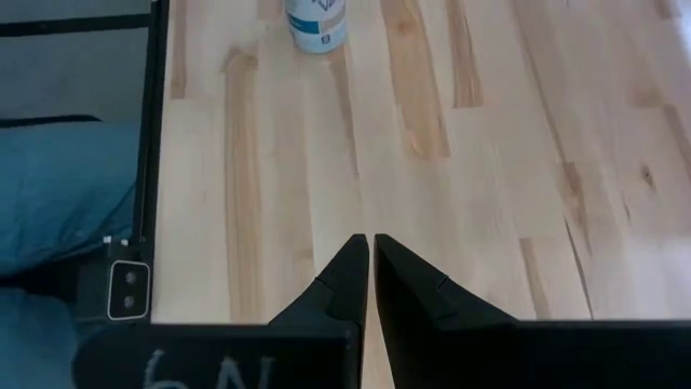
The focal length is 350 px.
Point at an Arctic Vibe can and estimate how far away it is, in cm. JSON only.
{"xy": [308, 23], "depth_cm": 31.7}
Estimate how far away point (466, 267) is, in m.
0.296
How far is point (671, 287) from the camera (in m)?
0.287
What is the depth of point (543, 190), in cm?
31.2
